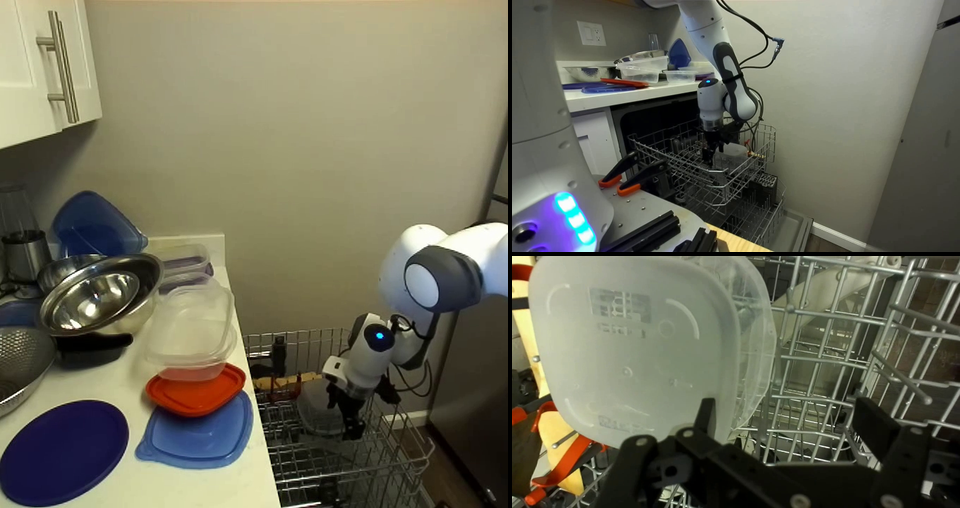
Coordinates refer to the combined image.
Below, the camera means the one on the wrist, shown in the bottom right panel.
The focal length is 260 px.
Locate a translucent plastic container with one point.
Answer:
(635,350)

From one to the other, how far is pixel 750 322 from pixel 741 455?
12.9cm

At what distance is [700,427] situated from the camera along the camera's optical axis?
4.83 inches

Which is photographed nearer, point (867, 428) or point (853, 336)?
point (867, 428)

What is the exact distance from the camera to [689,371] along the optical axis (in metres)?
0.160

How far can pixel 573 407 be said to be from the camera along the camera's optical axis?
185 mm

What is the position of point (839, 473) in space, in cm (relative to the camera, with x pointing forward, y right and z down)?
(9.3, 3.7, 3.3)

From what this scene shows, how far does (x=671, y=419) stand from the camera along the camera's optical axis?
0.176 meters

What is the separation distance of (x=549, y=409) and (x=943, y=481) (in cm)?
27.9

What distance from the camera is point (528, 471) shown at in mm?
316

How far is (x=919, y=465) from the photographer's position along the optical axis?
0.288ft

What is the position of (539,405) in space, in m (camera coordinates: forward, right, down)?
(0.217, -0.167, 0.019)

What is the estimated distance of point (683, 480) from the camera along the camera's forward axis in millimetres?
116

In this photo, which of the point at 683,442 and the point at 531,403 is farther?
the point at 531,403

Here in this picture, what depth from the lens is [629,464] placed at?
93 millimetres

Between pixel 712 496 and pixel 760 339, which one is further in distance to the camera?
pixel 760 339

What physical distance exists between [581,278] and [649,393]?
0.078m

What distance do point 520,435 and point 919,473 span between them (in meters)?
0.383
